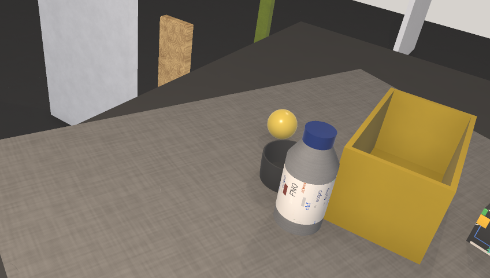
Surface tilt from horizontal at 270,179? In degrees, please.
87°.
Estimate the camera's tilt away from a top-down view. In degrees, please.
58°.
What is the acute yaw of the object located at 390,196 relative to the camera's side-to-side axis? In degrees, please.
60°.
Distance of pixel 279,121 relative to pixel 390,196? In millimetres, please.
192 mm.
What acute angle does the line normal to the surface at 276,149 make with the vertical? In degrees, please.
89°.
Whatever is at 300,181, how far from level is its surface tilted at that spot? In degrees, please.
89°.
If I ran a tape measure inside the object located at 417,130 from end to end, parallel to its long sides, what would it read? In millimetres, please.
167 mm.
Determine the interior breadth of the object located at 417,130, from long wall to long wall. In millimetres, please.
92 mm.
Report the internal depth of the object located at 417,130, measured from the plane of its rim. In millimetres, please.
86 mm.
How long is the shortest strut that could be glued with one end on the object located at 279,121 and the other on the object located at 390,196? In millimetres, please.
89 mm.
